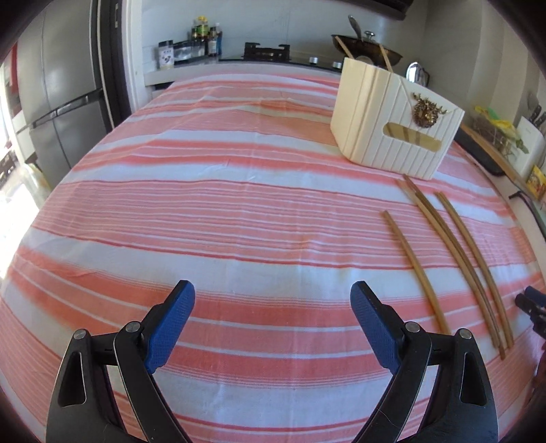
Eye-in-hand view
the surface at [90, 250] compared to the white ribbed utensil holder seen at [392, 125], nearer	The surface at [90, 250].
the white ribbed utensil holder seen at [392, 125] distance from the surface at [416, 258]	6 inches.
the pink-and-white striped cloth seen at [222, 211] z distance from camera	7 inches.
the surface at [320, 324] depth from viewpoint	5 inches.
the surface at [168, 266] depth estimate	5 inches.
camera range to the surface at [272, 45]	33 inches.
